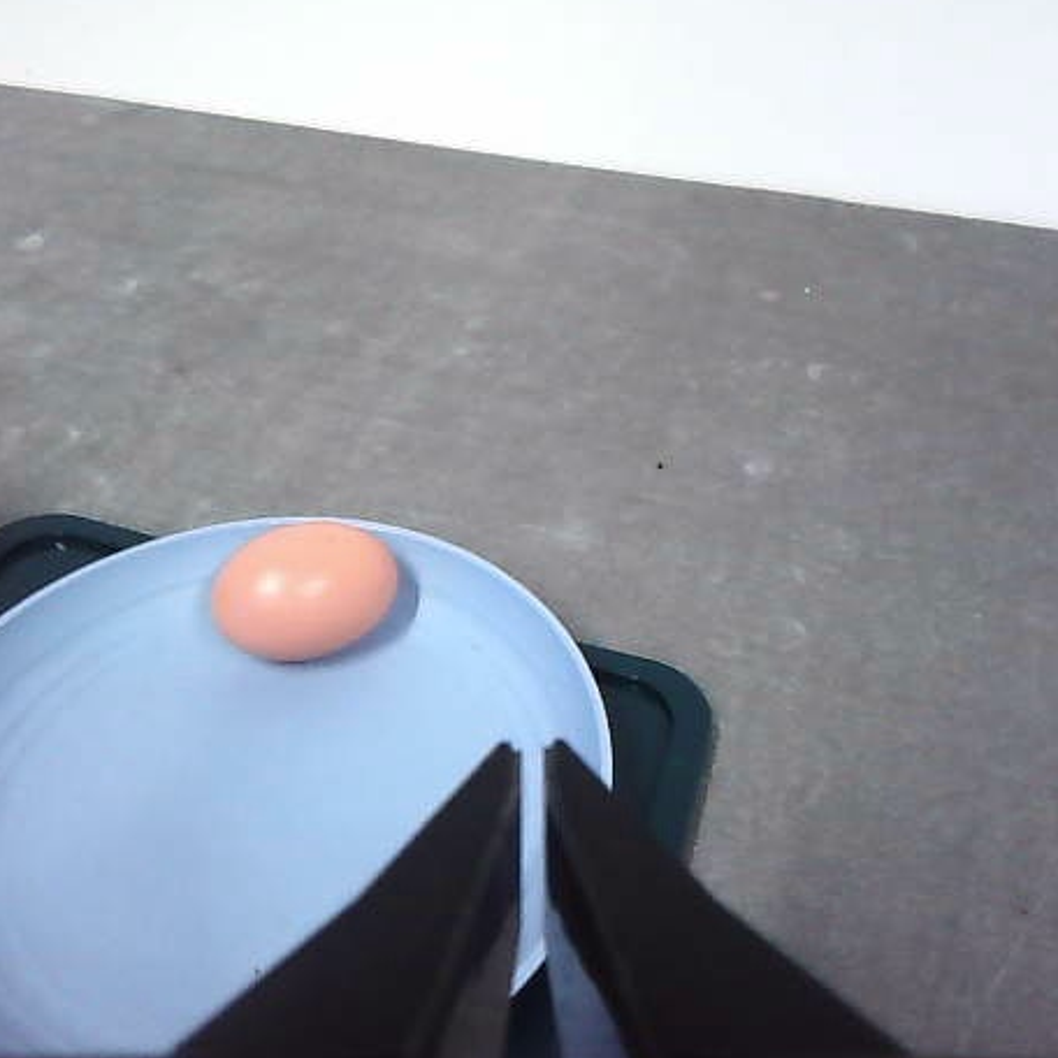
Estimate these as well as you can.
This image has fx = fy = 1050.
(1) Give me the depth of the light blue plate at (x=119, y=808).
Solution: ~30.2 centimetres.
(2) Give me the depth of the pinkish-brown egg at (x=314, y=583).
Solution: ~32.2 centimetres.
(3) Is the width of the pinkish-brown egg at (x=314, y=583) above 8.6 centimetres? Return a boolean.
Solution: False
